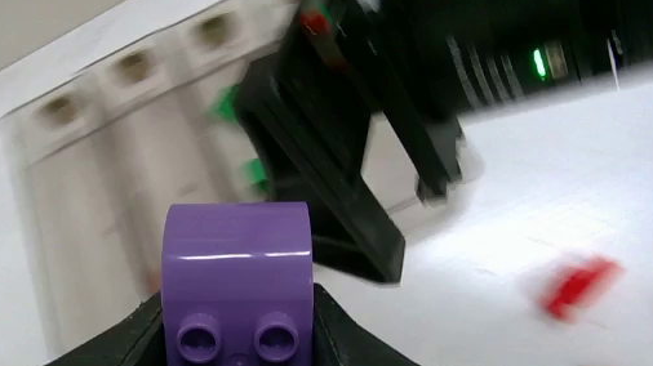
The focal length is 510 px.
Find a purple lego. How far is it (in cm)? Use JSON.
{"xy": [238, 272], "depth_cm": 10.5}
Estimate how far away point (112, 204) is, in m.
0.453
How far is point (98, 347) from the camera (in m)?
0.095
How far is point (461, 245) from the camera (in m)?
0.366
